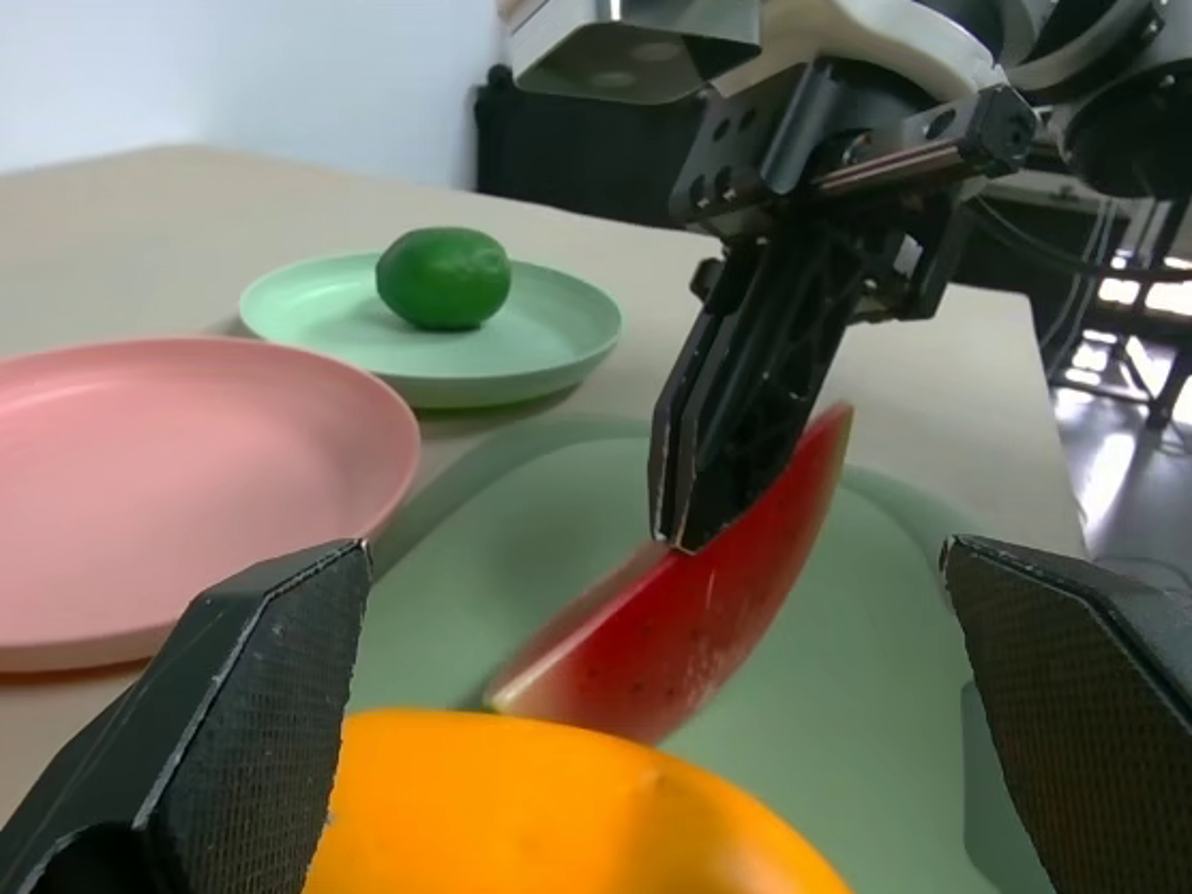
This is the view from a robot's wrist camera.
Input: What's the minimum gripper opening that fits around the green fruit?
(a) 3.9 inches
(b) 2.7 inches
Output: b
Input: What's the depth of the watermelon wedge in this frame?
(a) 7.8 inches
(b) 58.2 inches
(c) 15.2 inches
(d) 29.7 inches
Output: a
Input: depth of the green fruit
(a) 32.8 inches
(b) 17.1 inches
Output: b
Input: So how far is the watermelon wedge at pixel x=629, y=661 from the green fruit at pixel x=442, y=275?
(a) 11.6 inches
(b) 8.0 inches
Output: a
